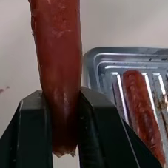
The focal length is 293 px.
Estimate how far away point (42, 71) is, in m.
0.090
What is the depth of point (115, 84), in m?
0.237
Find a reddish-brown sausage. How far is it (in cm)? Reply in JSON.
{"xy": [58, 22], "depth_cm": 9.0}
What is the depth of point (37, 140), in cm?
6.9
